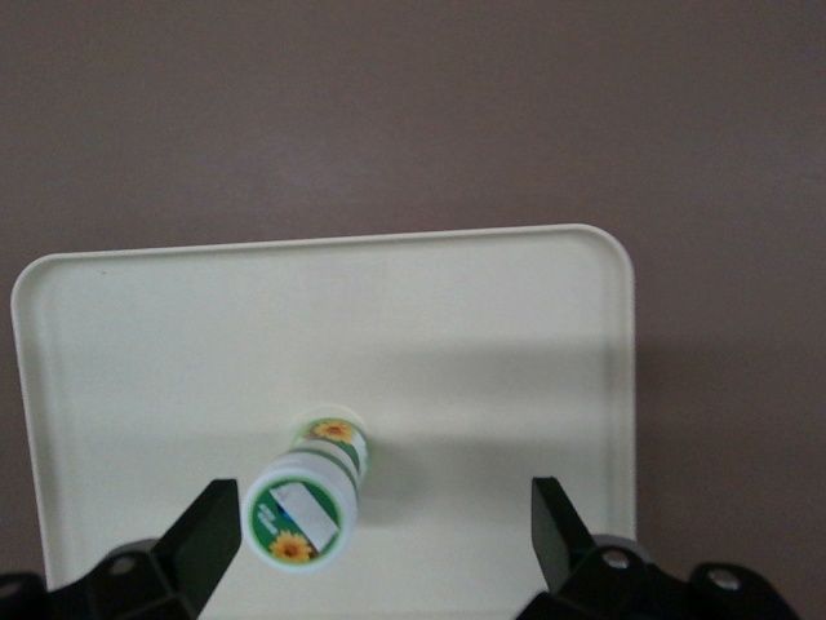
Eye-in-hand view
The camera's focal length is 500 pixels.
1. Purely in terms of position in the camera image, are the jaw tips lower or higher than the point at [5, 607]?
Higher.
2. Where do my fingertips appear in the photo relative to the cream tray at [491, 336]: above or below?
Below.
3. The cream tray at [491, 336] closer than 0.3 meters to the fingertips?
Yes.
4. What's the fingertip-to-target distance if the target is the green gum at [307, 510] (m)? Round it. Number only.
0.10
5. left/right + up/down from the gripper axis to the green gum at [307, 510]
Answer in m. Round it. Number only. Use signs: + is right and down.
[-0.04, 0.05]
